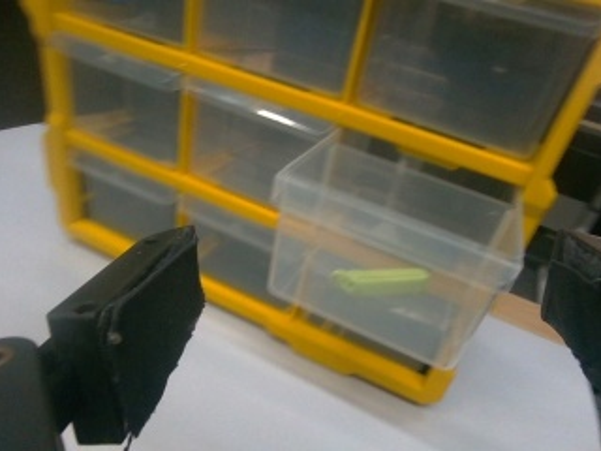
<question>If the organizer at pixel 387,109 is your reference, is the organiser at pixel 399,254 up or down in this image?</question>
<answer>Down.</answer>
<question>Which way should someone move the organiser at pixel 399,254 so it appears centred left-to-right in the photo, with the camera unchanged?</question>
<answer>Left.</answer>
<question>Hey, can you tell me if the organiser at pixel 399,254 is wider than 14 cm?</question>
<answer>Nope.</answer>
